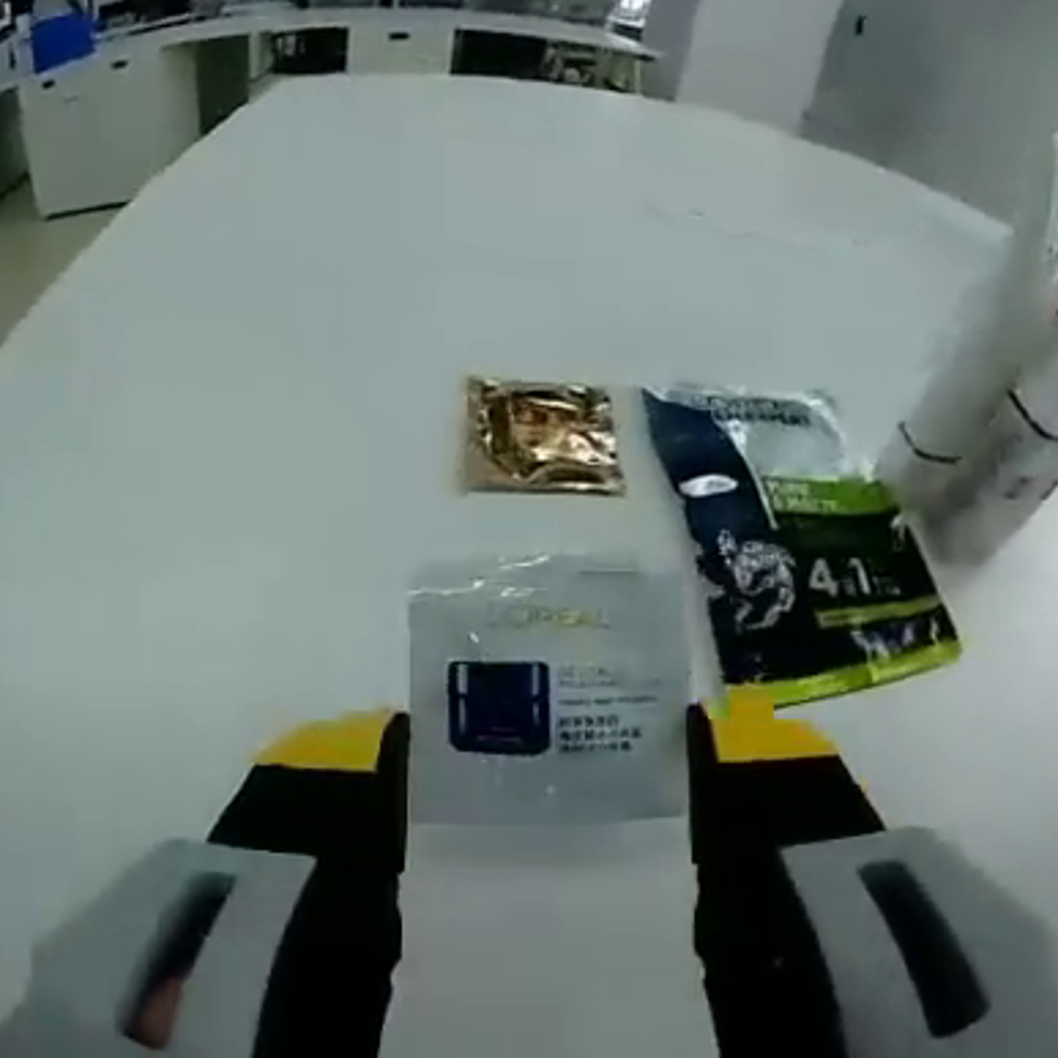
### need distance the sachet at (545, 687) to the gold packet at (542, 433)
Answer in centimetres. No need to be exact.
The distance is about 14 cm.

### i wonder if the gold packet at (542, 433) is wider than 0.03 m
Yes

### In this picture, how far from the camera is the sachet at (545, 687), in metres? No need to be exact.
About 0.11 m from the camera.

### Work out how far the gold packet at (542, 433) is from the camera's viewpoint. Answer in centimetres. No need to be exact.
The camera is 24 cm from the gold packet at (542, 433).

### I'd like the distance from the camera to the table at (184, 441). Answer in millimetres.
I'd estimate 207 mm.

